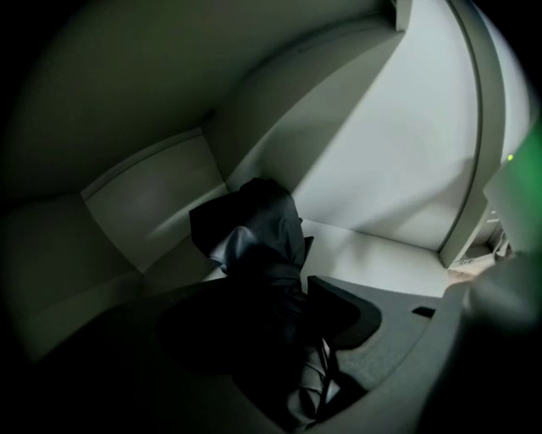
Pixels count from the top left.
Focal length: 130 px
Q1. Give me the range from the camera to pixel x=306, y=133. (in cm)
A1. Somewhere near 11.6 cm.

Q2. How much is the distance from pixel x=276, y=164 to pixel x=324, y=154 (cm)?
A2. Around 6.9 cm.

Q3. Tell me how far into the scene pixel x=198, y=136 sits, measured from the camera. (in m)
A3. Somewhere near 0.243 m.

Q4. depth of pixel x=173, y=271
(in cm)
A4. Maybe 18.3 cm.

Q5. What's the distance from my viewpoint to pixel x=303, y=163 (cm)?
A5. It's about 14.0 cm away.

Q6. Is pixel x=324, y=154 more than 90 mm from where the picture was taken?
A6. Yep

